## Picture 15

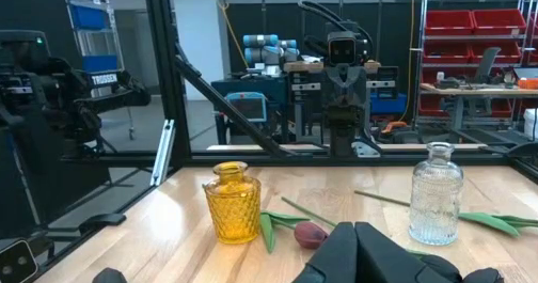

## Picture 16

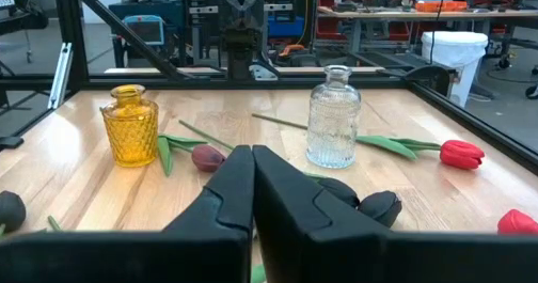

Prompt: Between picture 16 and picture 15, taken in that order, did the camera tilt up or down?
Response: up

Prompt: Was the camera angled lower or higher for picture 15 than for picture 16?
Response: higher

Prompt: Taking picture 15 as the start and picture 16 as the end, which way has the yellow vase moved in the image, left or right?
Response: left

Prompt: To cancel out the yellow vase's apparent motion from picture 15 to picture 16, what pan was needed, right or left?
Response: left

